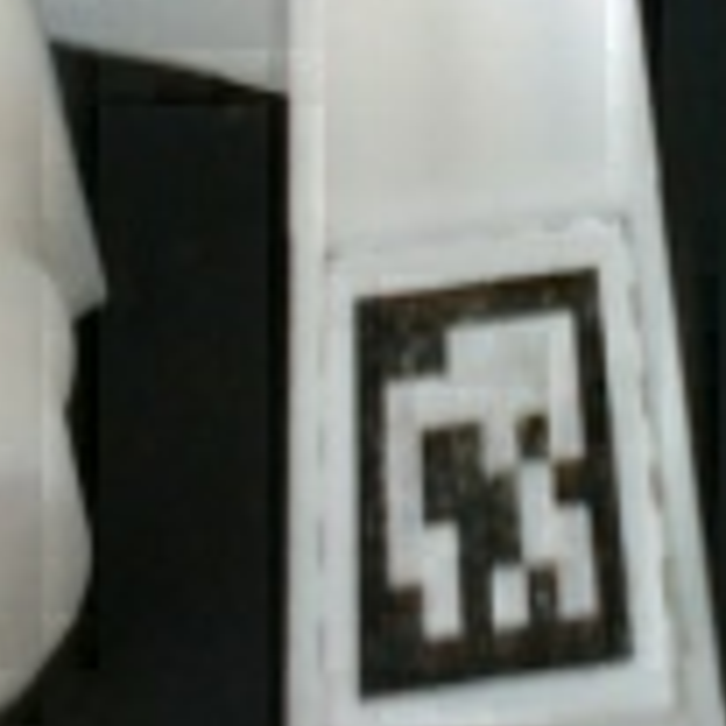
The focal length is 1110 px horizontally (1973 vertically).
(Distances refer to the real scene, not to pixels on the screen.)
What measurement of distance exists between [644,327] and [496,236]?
0.012 m

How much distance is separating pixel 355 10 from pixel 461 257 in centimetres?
1.8

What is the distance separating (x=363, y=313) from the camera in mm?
86

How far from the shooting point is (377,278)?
0.087 metres

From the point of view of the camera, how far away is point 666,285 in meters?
0.084

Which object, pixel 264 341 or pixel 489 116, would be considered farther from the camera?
pixel 264 341

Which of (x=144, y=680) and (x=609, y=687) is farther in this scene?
(x=144, y=680)

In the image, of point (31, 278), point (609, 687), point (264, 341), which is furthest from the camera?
point (264, 341)

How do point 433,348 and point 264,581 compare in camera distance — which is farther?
point 264,581

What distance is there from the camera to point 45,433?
3.92 inches

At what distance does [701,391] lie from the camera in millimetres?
116

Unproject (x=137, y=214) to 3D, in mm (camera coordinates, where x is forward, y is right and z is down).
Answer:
(132, -26, -10)

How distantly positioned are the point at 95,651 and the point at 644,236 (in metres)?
0.060

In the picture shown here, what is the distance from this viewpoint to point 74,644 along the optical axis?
11.5 cm

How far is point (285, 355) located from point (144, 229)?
0.065 feet

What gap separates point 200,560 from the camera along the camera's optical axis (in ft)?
0.383

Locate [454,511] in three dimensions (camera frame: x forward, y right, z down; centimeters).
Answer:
(8.0, 0.7, 0.6)

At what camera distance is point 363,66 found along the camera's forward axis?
0.311 ft

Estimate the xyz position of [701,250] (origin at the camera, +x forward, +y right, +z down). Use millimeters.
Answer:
(122, 38, -7)

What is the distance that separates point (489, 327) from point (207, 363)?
48mm

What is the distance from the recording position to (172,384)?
124 millimetres

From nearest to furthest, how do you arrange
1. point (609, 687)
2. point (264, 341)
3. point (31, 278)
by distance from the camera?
point (609, 687)
point (31, 278)
point (264, 341)
